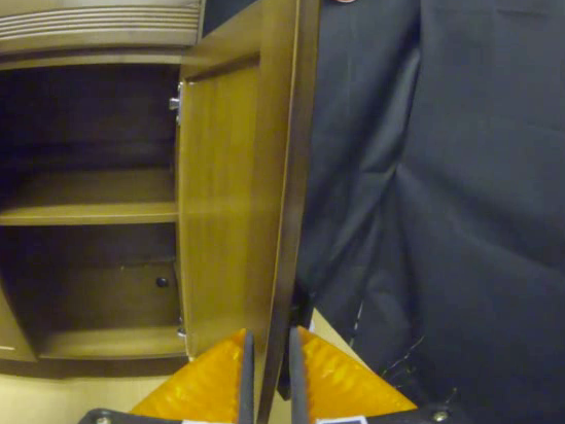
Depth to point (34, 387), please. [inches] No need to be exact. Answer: 13 in
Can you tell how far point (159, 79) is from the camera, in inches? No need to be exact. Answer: 19 in
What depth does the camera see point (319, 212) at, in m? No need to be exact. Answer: 0.82 m
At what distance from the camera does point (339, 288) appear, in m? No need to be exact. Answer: 0.94 m
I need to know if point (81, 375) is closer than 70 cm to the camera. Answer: yes
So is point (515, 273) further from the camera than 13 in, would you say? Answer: yes
